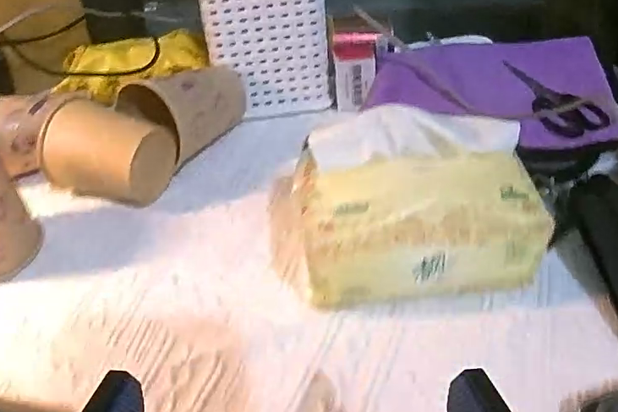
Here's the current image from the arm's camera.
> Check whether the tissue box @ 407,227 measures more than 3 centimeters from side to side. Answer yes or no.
yes
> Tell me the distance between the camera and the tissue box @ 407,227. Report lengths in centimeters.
Somewhere near 23.1 centimeters.
